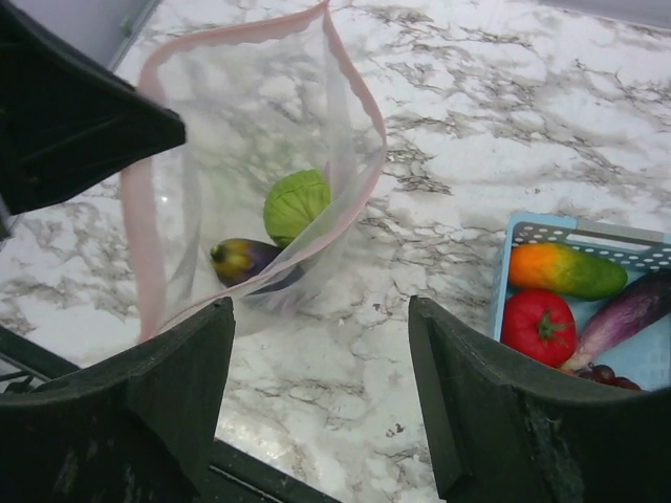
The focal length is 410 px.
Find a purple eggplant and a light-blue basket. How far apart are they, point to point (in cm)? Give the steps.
Purple eggplant: at (642, 304), depth ≈ 41.3 cm
Light-blue basket: at (642, 358), depth ≈ 43.5 cm
Offset in the image plane ≈ 6.4 cm
Depth offset = 43.5 - 41.3 = 2.2 cm
Distance = sqrt(offset in the image plane^2 + depth offset^2) = sqrt(6.4^2 + 2.2^2) = 6.8 cm
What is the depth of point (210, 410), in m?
0.120
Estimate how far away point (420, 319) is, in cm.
12.8
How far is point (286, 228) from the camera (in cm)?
39.2
